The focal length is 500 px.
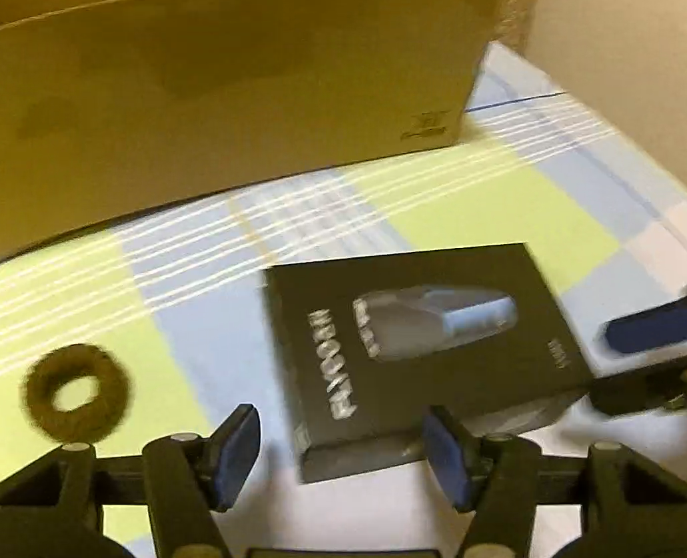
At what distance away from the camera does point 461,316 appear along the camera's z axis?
7.51 inches

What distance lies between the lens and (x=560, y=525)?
186 millimetres

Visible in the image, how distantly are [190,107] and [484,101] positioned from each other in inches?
11.14

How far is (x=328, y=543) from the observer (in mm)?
173

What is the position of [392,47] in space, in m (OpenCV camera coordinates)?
(0.027, -0.128, 0.254)

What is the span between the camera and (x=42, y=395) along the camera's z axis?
0.18 metres

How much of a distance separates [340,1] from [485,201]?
0.540ft

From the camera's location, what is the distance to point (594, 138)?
41.4 cm

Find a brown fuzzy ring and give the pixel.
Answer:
(76, 394)

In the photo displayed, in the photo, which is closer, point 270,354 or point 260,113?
point 270,354

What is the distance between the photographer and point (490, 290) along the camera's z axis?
20.1 cm

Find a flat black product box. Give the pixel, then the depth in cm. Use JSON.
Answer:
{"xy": [425, 339], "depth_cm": 18.3}

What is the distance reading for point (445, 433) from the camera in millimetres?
115

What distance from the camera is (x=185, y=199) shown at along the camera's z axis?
279 millimetres

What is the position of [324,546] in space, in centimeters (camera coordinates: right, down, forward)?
(-0.8, 10.3, 17.2)

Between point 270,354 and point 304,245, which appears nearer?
point 270,354

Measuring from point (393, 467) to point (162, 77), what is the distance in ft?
0.66

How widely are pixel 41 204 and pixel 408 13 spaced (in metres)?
0.22

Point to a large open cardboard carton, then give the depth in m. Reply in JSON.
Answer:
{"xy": [198, 93], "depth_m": 0.223}

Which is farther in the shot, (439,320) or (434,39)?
(434,39)
